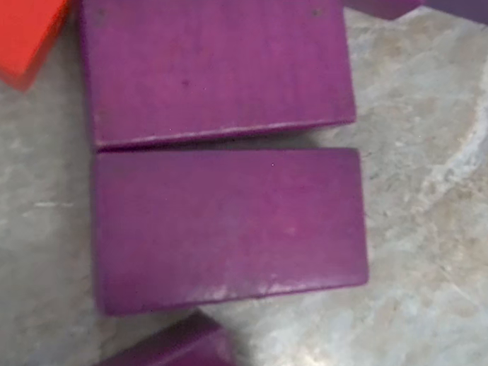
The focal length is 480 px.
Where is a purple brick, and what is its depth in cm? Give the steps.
Pixel: (203, 65)
Edges: (84, 72), (347, 46)
Span in pixels = √((347 - 84)² + (72 - 46)²) = 264 px
Physical span ≈ 5.8 cm
Depth = focal length × physical span / span in pixels = 480 × 5.8 / 264 = 10.5 cm
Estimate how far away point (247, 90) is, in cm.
10.0
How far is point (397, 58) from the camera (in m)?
0.129
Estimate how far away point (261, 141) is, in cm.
11.5
